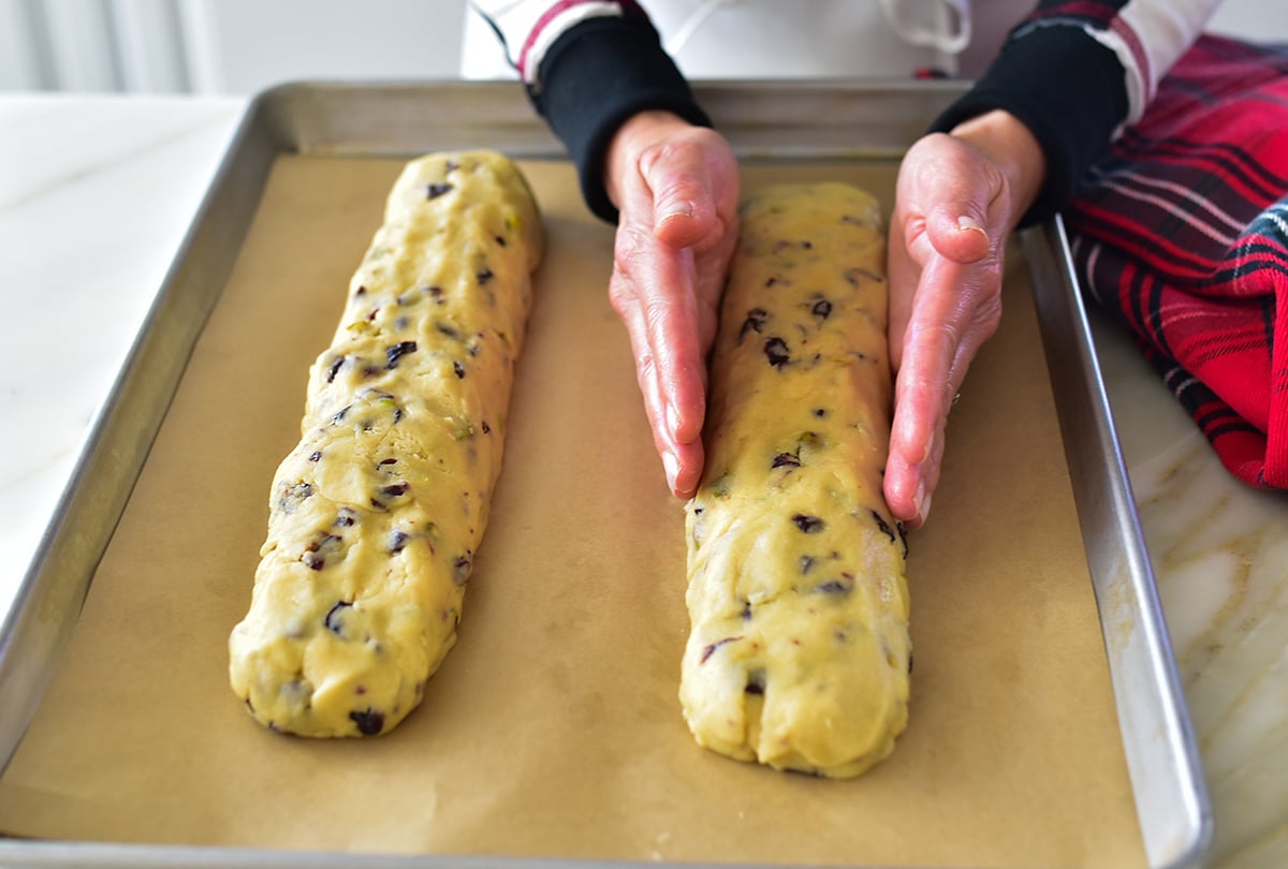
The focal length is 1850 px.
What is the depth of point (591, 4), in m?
0.79
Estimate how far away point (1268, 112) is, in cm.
76.3
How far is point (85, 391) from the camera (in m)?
0.73
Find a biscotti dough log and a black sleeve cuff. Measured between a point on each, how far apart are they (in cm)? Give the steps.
Biscotti dough log: at (799, 498), depth ≈ 62.4 cm
Black sleeve cuff: at (605, 92), depth ≈ 76.7 cm
Difference across the image ≈ 17.7 cm
Depth difference = 76.7 - 62.4 = 14.3 cm
Distance = √(difference across the image² + depth difference²) = √(17.7² + 14.3²) = 22.8 cm
